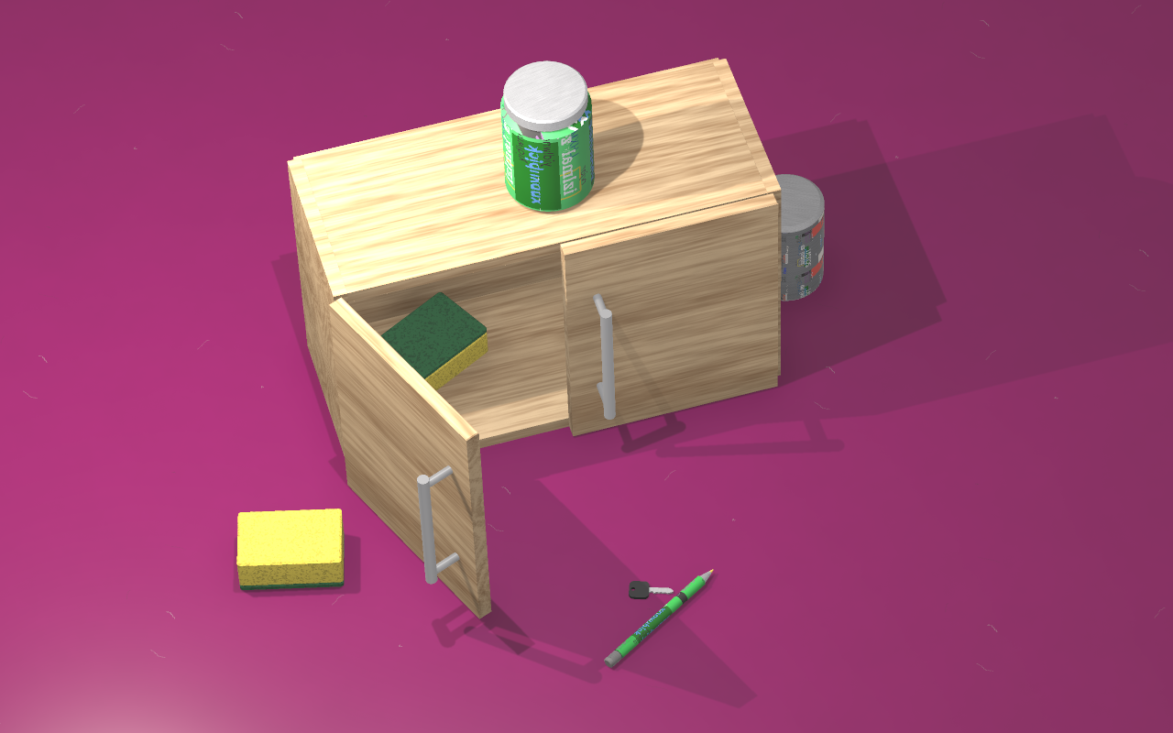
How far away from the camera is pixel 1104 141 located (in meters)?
5.06

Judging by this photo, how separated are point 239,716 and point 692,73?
0.73 meters

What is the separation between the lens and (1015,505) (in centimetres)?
477.9

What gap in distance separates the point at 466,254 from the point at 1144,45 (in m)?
0.87

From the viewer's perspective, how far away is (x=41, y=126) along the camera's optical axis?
5114 millimetres

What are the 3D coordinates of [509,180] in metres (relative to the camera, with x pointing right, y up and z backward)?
(-0.071, 0.170, -4.659)

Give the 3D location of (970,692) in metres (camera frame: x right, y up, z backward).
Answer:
(0.349, -0.297, -4.645)

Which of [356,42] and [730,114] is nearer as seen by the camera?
[730,114]

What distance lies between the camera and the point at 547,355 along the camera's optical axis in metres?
4.89

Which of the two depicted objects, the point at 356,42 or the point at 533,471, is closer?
the point at 533,471

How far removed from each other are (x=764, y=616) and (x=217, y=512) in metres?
0.53

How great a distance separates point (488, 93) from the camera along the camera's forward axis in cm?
512.5

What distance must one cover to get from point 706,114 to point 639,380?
0.26m

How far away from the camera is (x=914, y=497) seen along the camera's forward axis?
4.79 m

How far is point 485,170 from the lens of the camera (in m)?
4.70

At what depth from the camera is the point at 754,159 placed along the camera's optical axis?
470.0cm
